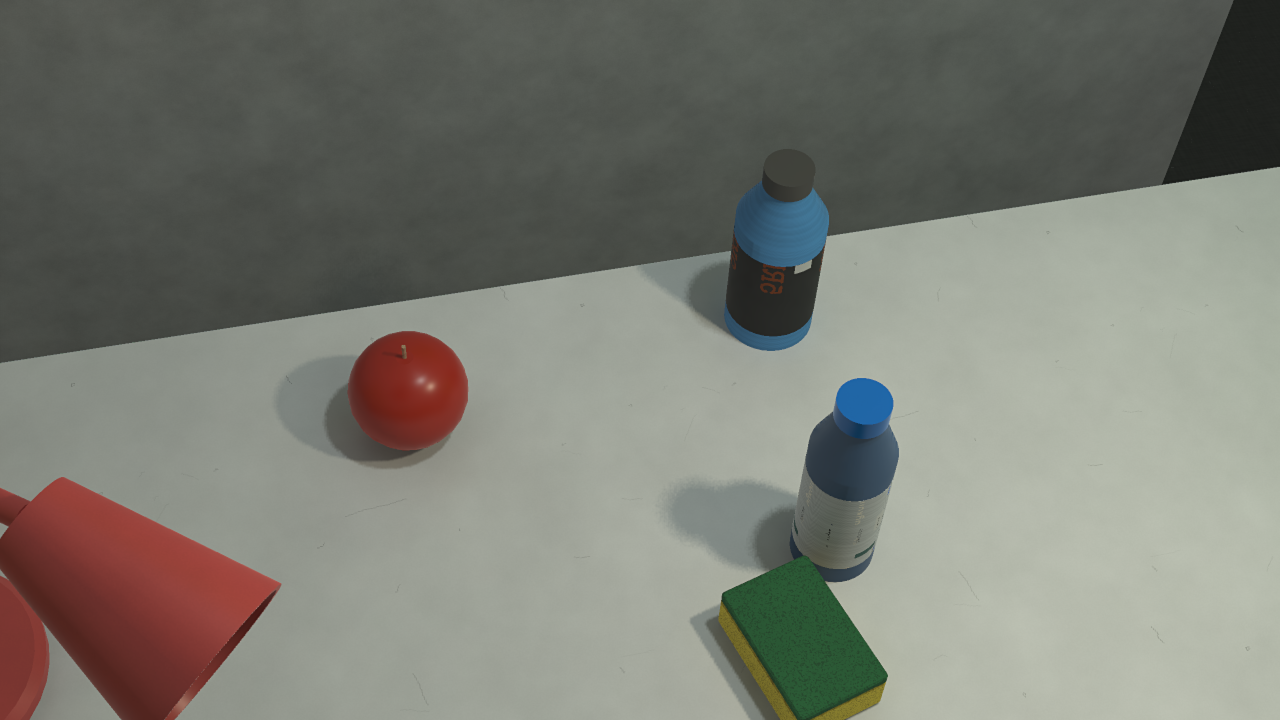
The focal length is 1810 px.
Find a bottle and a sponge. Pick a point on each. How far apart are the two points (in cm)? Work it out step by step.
Bottle: pixel (846, 482), depth ≈ 96.2 cm
Sponge: pixel (801, 644), depth ≈ 98.3 cm
Difference in the image plane ≈ 9.2 cm
Depth difference = 98.3 − 96.2 = 2.1 cm
Distance = √(difference in the image plane² + depth difference²) = √(9.2² + 2.1²) = 9.4 cm
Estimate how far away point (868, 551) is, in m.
1.029
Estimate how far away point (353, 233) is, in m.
1.621
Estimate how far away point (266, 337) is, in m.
1.135
